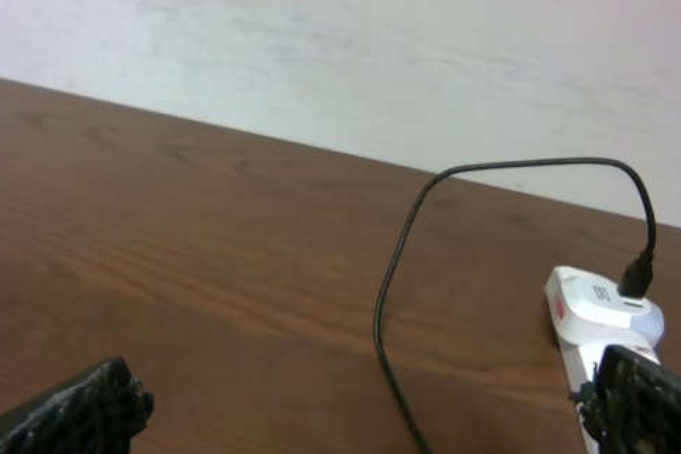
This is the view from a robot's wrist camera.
<question>right shift needed to reach the white adapter?</question>
<answer>Yes.</answer>
<question>How far must the jaws travel forward to reach the level of the white adapter (inches)? Digits only.</question>
<answer>8</answer>
